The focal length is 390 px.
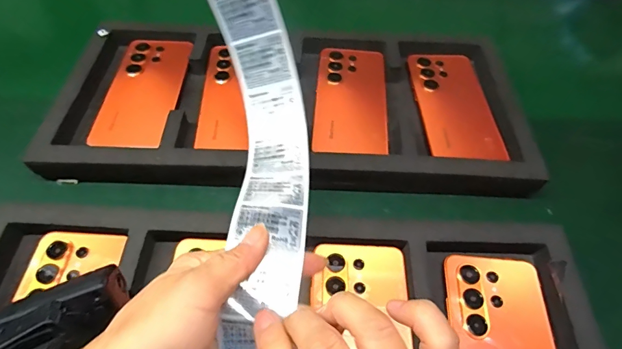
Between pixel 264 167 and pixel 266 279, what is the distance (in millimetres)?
93

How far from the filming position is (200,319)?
0.565 feet

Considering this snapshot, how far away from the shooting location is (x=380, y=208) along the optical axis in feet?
1.254

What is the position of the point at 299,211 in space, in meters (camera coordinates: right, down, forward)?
(-0.007, 0.023, 0.245)

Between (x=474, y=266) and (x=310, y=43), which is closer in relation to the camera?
(x=474, y=266)

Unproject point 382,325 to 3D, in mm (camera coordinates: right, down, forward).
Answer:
(30, 63, 161)

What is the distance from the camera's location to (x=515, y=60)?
5.794ft

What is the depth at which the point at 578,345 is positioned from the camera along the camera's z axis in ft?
0.936

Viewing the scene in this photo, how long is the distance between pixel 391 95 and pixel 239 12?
220mm

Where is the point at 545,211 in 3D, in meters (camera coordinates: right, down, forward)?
(0.231, 0.037, 0.381)

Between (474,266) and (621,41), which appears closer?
(474,266)

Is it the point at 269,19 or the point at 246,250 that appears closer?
the point at 246,250

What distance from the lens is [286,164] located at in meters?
0.282

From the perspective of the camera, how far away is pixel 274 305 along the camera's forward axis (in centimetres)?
20.9

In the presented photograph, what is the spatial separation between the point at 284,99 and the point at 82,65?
275mm

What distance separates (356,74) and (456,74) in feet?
0.396

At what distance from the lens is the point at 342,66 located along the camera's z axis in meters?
0.461

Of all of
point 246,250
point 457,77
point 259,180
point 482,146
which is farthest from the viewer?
point 457,77

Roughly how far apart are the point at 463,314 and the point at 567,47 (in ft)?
5.714

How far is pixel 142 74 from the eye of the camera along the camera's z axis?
1.459ft

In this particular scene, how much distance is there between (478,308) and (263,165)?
20.4 centimetres

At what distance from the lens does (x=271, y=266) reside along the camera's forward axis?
0.219 meters

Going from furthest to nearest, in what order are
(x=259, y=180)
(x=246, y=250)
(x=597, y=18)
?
(x=597, y=18)
(x=259, y=180)
(x=246, y=250)
